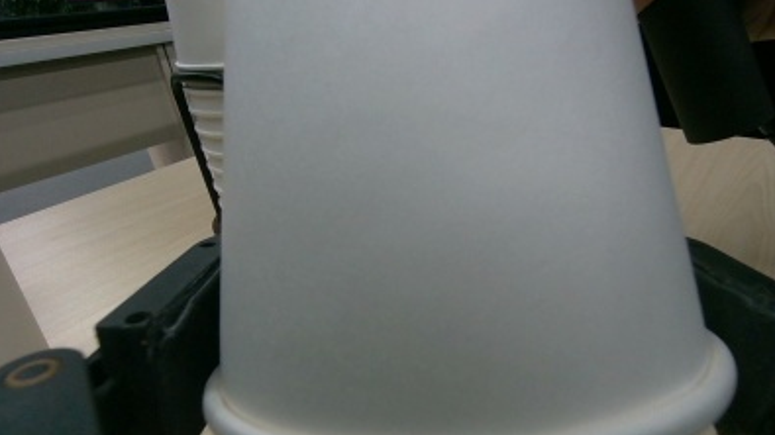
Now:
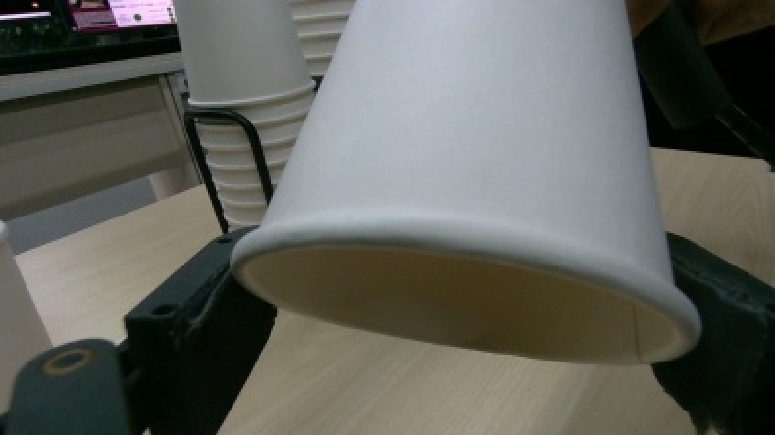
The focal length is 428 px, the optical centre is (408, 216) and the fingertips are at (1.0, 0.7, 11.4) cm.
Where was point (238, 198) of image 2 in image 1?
[227, 167]
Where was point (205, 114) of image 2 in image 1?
[191, 77]
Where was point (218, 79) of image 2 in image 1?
[207, 40]
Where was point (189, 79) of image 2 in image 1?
[175, 41]
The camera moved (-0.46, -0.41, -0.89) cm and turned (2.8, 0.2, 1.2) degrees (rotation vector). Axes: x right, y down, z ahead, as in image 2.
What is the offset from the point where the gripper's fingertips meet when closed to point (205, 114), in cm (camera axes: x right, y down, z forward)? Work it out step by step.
Same point in image 1: (191, 77)
Lens distortion: small
Corrected for the turn = (191, 77) rotated by (-2.8, -0.2, -1.2) degrees = (190, 104)
Shift in x = 190 − 205 = -15 px
Pixels from centre = 190 − 408 = -218 px
Depth = (focal length × move right − pixels from centre × move ahead) ÷ shift = (428 × (-0.46) − (-218) × (-0.89)) ÷ (-15) = (-196.88 − 194.02) ÷ (-15) = -390.9 ÷ (-15) = 26.1 cm
Right of the camera = (x − centre x) × depth ÷ focal length = (205 − 408) × 26.1 ÷ 428 = -12.4 cm
Down from the camera = (y − centre y) × depth ÷ focal length = (114 − 216) × 26.1 ÷ 428 = -6.2 cm
Offset = (right, down, depth) − fingertips = (-12.4, -6.2, 26.1) − (1.0, 0.7, 11.4) = (-13.4, -6.9, 14.7) cm
Would the fingertips close on that exact spot? no
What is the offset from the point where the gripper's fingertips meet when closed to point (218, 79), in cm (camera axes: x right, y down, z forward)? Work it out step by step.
Same point in image 1: (207, 40)
Lens distortion: small, but the shift is too small to rely on once the turn is undone
Estimated depth ≈ 26.2 cm
Right of the camera = (x − centre x) × depth ÷ focal length = (218 − 408) × 26.2 ÷ 428 = -11.6 cm
Down from the camera = (y − centre y) × depth ÷ focal length = (79 − 216) × 26.2 ÷ 428 = -8.4 cm
Offset = (right, down, depth) − fingertips = (-11.6, -8.4, 26.2) − (1.0, 0.7, 11.4) = (-12.6, -9.1, 14.8) cm
Would the fingertips close on that exact spot? no
